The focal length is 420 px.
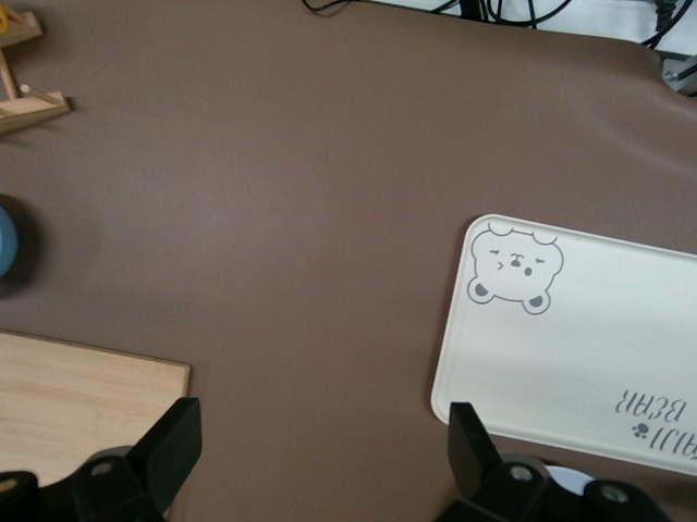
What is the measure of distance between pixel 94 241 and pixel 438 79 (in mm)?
480

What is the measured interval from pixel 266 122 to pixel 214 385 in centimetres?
33.9

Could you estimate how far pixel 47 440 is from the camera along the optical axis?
20.80 inches

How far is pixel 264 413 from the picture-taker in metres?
0.534

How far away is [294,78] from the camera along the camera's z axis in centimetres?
52.5

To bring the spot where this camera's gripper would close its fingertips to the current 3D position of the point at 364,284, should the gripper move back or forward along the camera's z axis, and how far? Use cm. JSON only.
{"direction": "forward", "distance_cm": 36.6}

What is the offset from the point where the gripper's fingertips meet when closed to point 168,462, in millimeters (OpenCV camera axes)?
(-44, -4, -40)

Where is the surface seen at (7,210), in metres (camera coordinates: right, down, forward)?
(-0.442, -0.071, 0.536)

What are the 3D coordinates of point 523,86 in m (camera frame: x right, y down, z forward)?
(0.213, -0.223, 0.520)

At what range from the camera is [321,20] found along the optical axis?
522 millimetres

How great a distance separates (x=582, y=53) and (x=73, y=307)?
0.716m

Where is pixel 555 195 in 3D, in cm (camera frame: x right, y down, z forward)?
(25.4, -8.8, 52.2)

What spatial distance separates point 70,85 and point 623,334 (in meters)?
0.763

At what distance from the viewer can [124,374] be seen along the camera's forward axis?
1.718 ft

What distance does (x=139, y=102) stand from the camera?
1.737 feet

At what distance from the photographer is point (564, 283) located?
0.521 m

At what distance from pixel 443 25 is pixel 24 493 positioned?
1.909ft

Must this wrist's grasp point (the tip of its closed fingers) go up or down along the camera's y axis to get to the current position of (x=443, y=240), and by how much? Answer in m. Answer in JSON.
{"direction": "up", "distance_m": 0.093}

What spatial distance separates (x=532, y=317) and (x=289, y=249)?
1.030ft

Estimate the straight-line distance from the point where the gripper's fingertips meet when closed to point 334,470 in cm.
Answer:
42.0

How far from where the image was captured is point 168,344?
53.5 cm

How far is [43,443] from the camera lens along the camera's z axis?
0.529 metres
